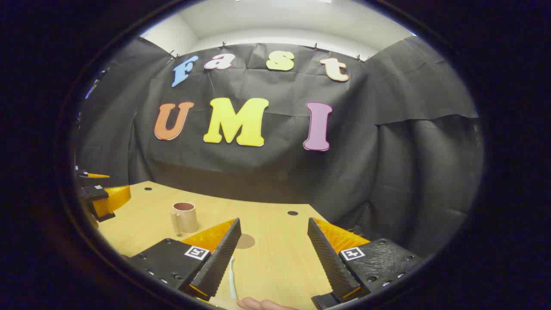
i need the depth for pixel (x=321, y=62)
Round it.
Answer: about 75 centimeters
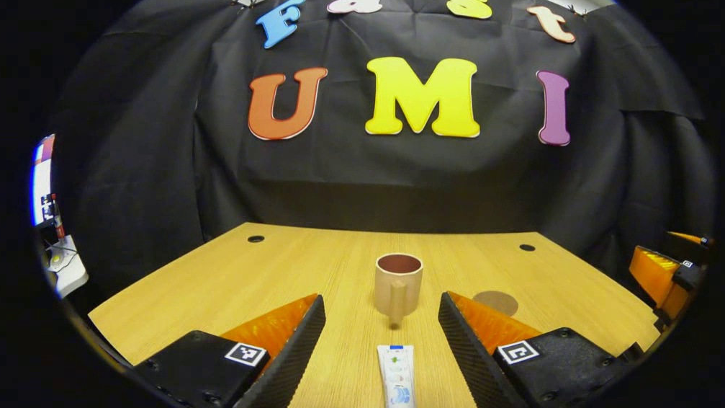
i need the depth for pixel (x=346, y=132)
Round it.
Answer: about 64 centimeters
